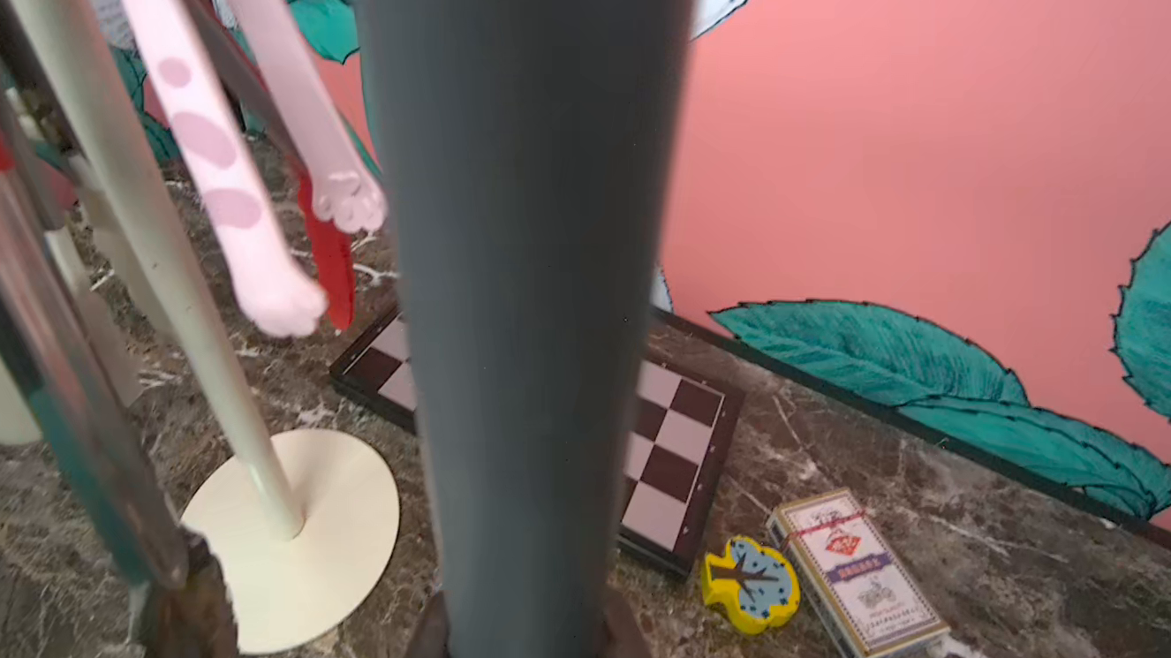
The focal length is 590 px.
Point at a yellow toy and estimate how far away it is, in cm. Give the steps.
Position in the image: (750, 583)
Edge pixels: (725, 614), (777, 551)
Size in pixels = sqrt((777 - 725)^2 + (614 - 551)^2) = 82 px
Real size: about 5.0 cm
Distance from the camera = focal length * real size / size in pixels = 590 * 5.0 / 82 = 36.0 cm
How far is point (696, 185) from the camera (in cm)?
50.8
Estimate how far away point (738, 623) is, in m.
0.352
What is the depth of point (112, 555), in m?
0.169
